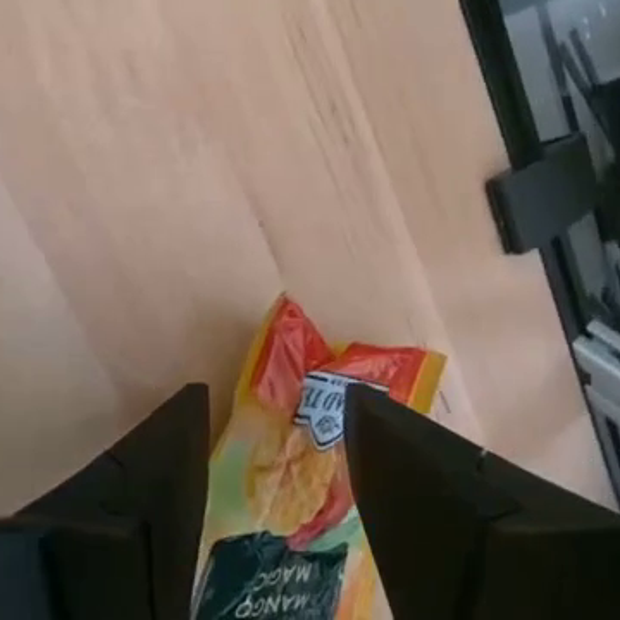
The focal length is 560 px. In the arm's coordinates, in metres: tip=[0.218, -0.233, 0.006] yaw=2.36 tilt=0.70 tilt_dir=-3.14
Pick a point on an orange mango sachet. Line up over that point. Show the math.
Orange mango sachet: at (310, 465)
Going straight down, the gripper lands at: (279, 412)
Offset right in the picture ≈ 0.010 m
Offset up in the picture ≈ -0.011 m
Picture right, in the arm's axes = (cos(yaw), sin(yaw)) = (cos(2.36), sin(2.36)) = (-0.710, 0.704)
Picture up, in the arm's axes = (-sin(yaw), cos(yaw)) = (-0.704, -0.710)
Move = offset right × picture right + offset up × picture up = 0.010 × (-0.710, 0.704) + (-0.011) × (-0.704, -0.710) = (0.001, 0.015) m
Goal = tip + move = (0.218, -0.233) + (0.001, 0.015) = (0.219, -0.218) m
Distance to move = √(0.001² + 0.015²) = 0.015 m
Already lined up (within 0.02 m)? 0.015 < 0.02, so yes
